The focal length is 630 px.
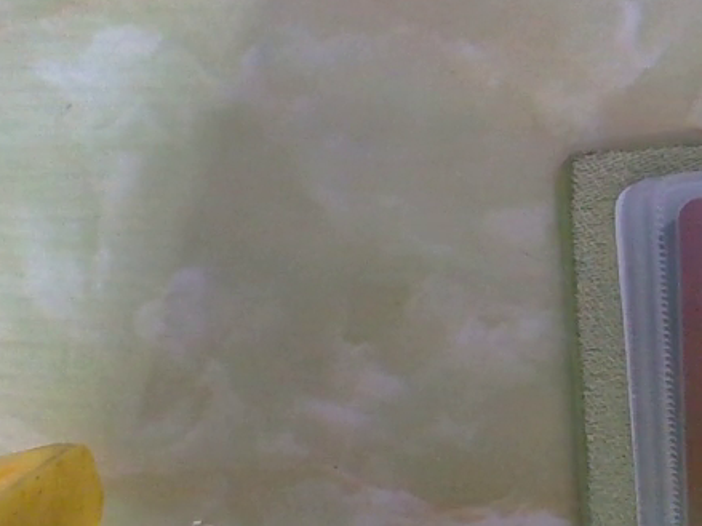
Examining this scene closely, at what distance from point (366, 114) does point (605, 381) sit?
0.057 metres

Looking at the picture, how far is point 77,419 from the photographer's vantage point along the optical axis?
0.103 metres

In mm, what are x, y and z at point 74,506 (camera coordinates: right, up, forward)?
(-39, -35, 93)

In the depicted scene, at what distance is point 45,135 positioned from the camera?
0.100 m

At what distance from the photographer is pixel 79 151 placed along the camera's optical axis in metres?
0.100

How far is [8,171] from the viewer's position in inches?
3.96

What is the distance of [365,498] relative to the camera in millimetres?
101

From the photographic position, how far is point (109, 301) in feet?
0.332

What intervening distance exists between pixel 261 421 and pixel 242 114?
0.048 meters

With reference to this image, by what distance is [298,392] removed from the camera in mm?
101

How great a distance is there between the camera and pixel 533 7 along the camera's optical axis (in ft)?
0.311

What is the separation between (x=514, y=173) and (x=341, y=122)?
0.092 feet

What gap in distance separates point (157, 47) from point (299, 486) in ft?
0.237

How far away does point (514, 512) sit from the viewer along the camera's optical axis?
0.329 ft

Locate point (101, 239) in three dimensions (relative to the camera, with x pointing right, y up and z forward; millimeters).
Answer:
(-39, 4, 101)

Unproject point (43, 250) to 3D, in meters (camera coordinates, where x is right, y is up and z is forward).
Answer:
(-0.047, 0.002, 0.101)

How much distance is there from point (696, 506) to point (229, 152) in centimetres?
9.3
